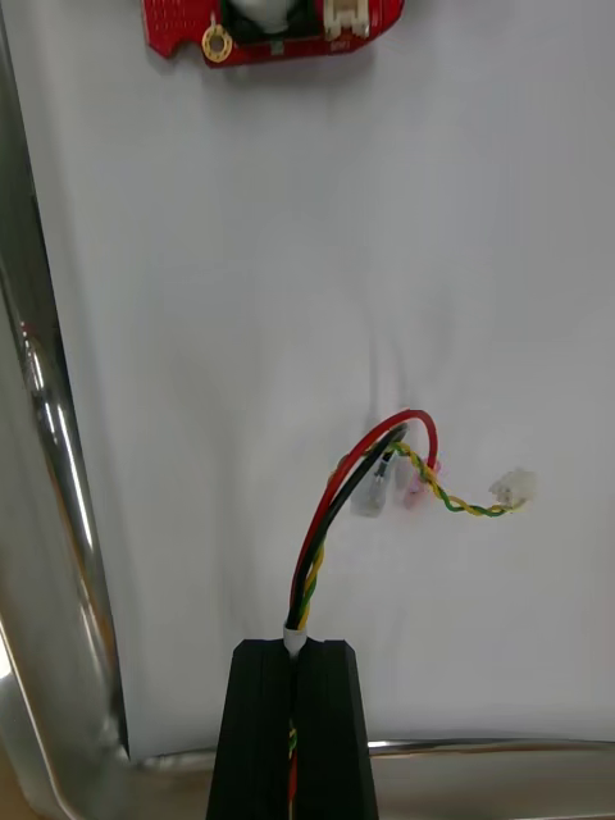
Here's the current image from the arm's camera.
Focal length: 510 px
Can I get the width of the small white connector at column 515, row 488, in centimeters?
Answer:
approximately 1.3 centimeters
What's the length of the vector from the red circuit board at column 165, row 27 to the metal tray at column 60, row 687, in centimeters?
Answer:
approximately 17.1 centimeters
